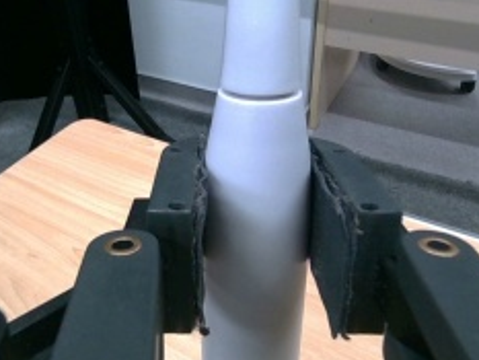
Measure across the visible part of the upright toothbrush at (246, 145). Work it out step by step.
True span: about 2.0 cm
Endpoints: (208, 145), (309, 147)
Apparent span = sqrt((309 - 208)^2 + (147 - 145)^2) = 101 px
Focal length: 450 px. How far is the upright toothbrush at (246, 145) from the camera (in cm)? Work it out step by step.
Depth = focal length * true span / apparent span = 450 * 2.0 / 101 = 8.9 cm
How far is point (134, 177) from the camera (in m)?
0.505
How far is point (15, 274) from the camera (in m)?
0.406
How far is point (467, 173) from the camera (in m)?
1.299
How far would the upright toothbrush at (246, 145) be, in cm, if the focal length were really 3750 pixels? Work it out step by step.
Depth = focal length * true span / apparent span = 3750 * 2.0 / 101 = 74.3 cm
